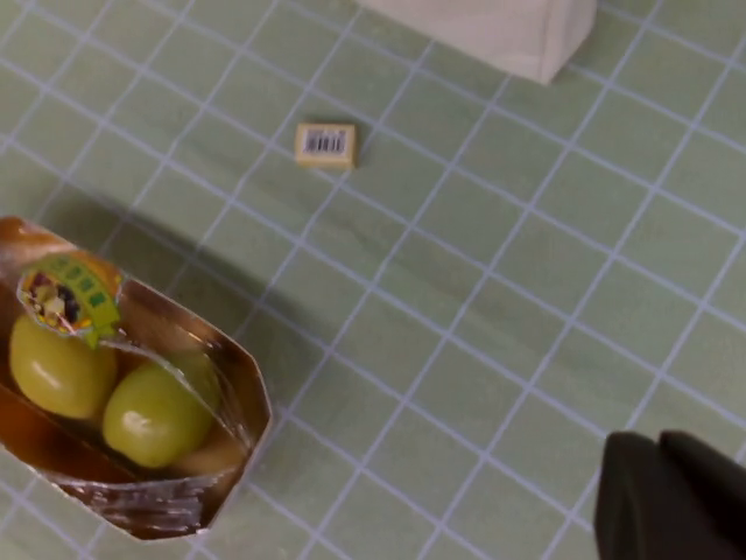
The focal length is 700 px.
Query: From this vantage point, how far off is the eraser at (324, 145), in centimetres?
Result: 39.0cm
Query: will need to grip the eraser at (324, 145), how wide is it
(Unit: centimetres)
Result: 3.4cm
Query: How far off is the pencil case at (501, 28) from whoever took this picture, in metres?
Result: 0.334m
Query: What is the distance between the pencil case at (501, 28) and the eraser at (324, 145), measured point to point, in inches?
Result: 4.4in
